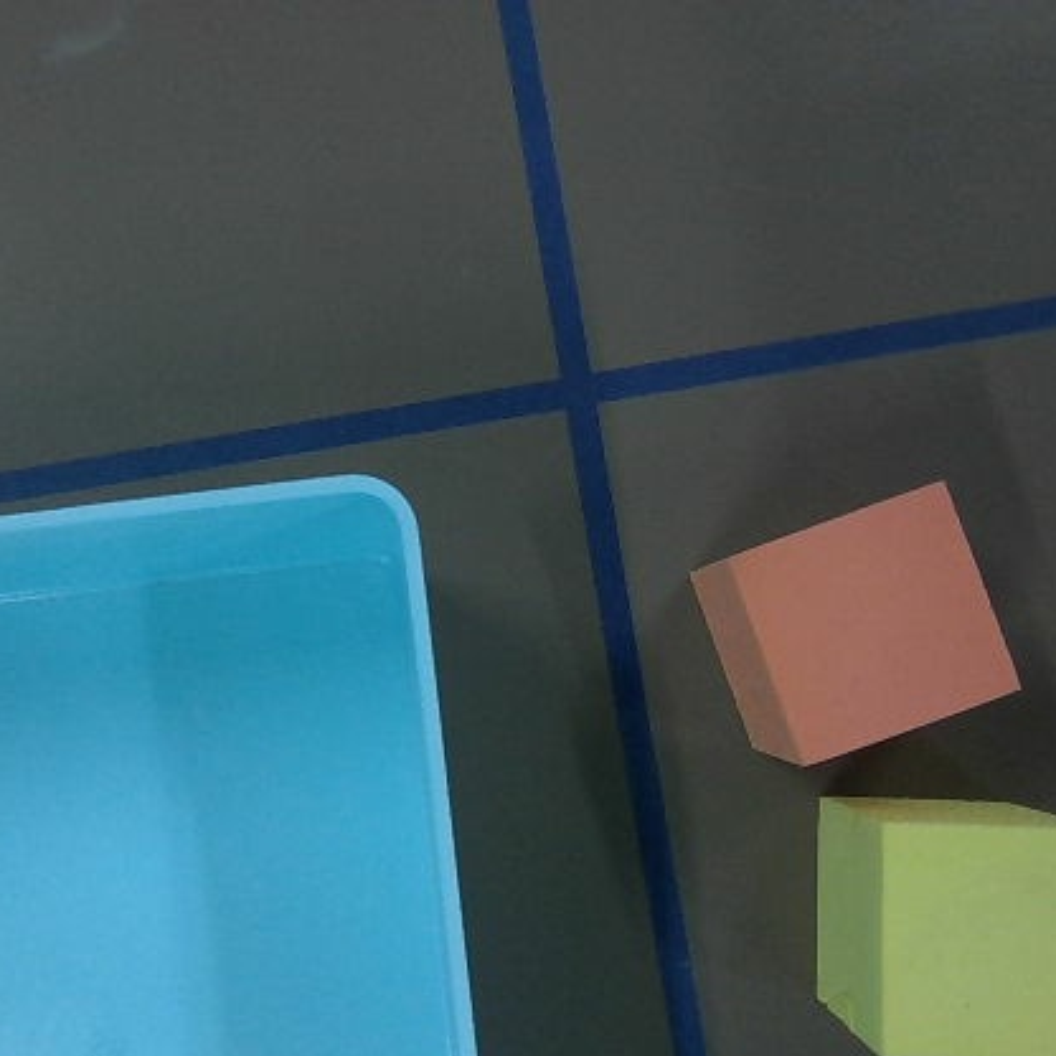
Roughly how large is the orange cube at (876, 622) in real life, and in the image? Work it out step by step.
Real size ≈ 7.7 cm
Edge pixels: (726, 677), (981, 584)
Size in the image = √((981 - 726)² + (677 - 584)²) = 271 px
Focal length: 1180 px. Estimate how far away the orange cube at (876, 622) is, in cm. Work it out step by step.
Distance = focal length × real size / size in the image = 1180 × 7.7 / 271 = 33.5 cm
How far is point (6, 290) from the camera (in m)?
0.391
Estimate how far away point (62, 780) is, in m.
0.385
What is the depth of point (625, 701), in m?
0.380
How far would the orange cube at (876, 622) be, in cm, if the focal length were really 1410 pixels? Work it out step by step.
Distance = focal length × real size / size in the image = 1410 × 7.7 / 271 = 40.1 cm
